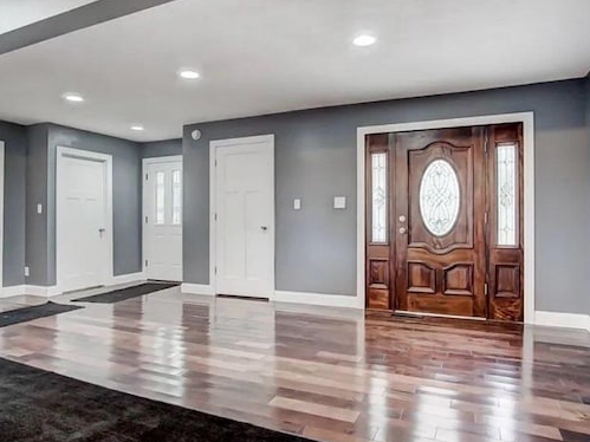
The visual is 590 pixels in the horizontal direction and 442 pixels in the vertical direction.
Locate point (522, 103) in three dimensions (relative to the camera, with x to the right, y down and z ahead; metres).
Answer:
(2.30, -1.19, 4.58)

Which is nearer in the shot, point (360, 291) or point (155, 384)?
point (155, 384)

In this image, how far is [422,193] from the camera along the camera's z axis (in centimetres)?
497

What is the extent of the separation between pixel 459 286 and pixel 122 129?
17.0ft

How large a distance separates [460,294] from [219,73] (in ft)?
11.0

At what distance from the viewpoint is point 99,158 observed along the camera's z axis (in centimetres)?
704

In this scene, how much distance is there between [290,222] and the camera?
5.66m

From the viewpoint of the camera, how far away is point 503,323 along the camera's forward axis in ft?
14.9

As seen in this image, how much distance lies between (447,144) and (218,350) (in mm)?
3218

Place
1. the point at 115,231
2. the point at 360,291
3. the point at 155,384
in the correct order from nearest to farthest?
1. the point at 155,384
2. the point at 360,291
3. the point at 115,231

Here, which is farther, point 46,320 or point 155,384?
point 46,320

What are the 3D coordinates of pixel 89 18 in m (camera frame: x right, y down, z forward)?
(-1.12, -1.10, 2.42)

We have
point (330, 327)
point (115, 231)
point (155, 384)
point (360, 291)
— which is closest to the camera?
point (155, 384)

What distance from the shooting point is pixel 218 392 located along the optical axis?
8.70 feet

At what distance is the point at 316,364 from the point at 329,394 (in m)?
0.55

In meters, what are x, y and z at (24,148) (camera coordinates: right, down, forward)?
(-3.89, -1.04, 6.35)

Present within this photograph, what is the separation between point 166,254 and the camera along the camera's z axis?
7631 mm

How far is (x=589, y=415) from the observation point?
2.38 meters

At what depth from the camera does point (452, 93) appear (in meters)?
4.85

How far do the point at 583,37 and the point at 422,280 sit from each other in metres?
2.68

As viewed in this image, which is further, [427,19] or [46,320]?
[46,320]

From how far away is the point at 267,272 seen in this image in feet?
19.0

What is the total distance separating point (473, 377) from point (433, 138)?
2785 millimetres
